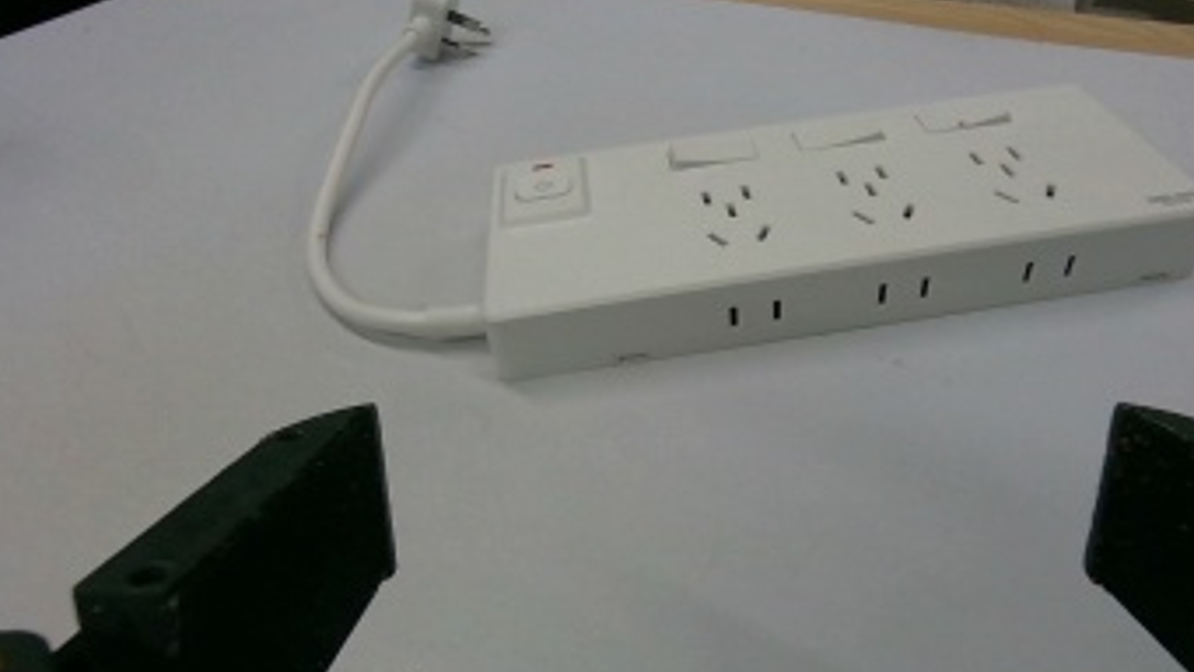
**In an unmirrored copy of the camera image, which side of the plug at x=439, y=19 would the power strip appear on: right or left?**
Right

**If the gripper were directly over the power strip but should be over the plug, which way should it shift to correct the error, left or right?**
Left

